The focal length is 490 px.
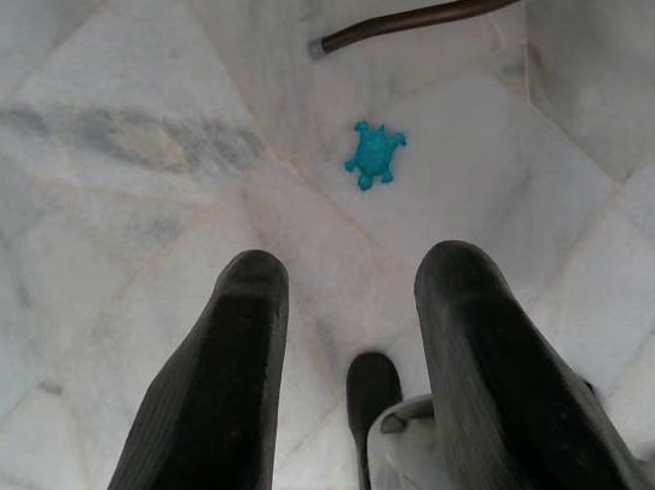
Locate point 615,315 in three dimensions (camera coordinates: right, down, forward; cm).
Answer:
(39.0, 9.6, 66.2)

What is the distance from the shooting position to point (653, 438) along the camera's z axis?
0.646m

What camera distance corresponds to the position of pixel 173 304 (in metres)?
0.644

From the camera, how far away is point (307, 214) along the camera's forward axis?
66.1cm

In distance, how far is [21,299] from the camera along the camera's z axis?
63.9cm

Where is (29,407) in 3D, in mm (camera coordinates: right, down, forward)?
(-383, 210, 624)

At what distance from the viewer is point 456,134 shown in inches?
26.67

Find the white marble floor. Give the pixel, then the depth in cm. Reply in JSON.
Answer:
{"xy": [112, 130], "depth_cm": 66.9}

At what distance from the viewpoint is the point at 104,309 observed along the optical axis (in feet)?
2.102

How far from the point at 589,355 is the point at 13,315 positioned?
2.509ft

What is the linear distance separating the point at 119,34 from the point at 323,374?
55.4 centimetres

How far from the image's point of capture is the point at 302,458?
627 mm

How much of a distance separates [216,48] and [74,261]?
35.2cm

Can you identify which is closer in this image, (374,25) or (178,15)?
(374,25)

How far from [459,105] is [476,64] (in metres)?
0.067

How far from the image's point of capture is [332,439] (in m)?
0.631
